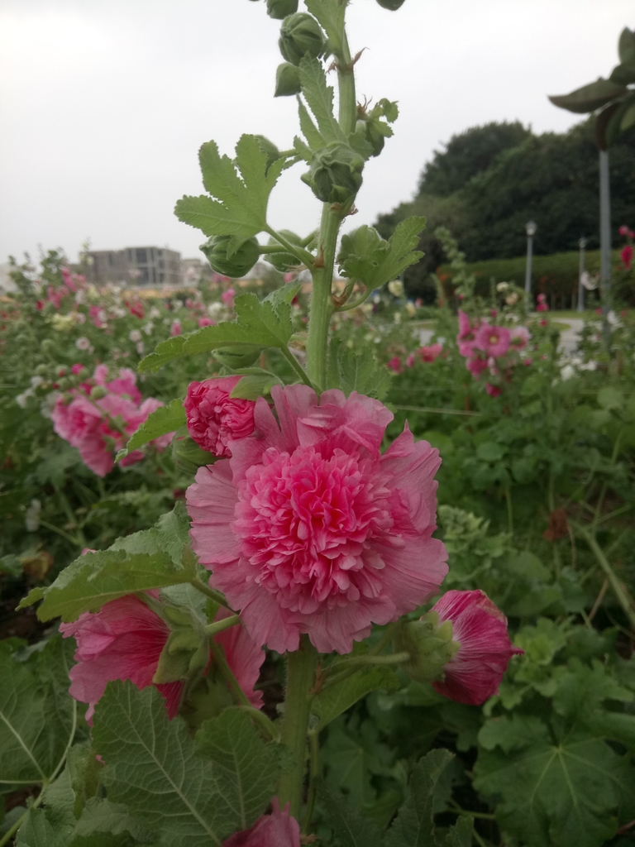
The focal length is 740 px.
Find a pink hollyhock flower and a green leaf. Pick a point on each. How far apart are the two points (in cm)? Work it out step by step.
Pink hollyhock flower: pixel (318, 520), depth ≈ 29.1 cm
Green leaf: pixel (241, 763), depth ≈ 29.0 cm
Difference across the image ≈ 9.9 cm
Depth difference = 29.1 - 29.0 = 0.1 cm
Total distance = √(difference across the image² + depth difference²) = √(9.9² + 0.1²) = 9.9 cm
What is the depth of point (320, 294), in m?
0.32
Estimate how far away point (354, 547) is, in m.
0.29
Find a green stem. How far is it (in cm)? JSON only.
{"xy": [296, 721], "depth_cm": 31.1}
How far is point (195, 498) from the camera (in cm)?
29.6
